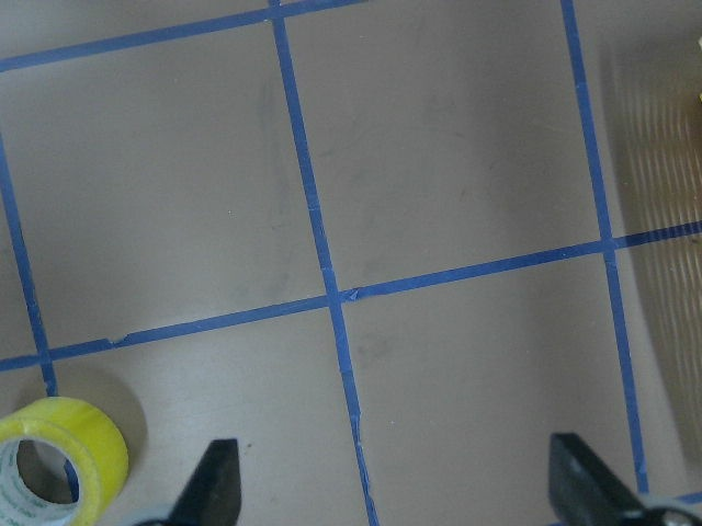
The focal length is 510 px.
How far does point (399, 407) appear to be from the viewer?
0.44 meters

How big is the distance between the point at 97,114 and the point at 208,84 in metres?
0.09

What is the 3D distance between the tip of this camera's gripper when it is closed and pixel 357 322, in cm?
27.4

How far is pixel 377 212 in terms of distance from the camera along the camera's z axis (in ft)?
1.40

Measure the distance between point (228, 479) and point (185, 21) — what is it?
0.39 m

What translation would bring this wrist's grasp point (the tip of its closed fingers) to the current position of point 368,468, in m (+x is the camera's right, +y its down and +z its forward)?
(0.001, 0.121, 0.283)

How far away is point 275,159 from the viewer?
1.382 feet

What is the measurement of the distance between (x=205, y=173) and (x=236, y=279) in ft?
0.30

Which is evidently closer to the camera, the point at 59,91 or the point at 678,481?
the point at 59,91

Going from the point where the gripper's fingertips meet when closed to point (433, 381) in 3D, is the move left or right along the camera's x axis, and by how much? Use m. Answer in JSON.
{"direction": "right", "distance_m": 0.058}

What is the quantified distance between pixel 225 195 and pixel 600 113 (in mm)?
322

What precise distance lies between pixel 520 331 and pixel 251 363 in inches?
9.11

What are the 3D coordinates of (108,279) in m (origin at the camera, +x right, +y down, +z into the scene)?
(-0.204, 0.014, 0.423)

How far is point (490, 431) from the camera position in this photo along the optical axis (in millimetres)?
445

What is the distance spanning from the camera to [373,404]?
1.440 feet

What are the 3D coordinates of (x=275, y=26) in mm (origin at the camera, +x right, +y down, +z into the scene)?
(-63, -192, 414)

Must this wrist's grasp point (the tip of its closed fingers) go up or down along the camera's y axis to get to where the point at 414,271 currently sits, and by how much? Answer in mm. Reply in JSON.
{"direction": "up", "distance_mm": 51}

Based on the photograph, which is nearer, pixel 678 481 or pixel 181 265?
pixel 181 265

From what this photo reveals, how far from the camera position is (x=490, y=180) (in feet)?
1.41

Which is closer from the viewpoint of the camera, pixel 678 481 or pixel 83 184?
pixel 83 184

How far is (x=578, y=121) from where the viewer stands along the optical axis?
1.406 feet

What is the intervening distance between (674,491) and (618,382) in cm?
11.6

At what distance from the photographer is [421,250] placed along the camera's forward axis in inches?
16.98

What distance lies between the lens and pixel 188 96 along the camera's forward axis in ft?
1.36

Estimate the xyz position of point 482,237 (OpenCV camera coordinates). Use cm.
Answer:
(10.9, -2.2, 43.2)
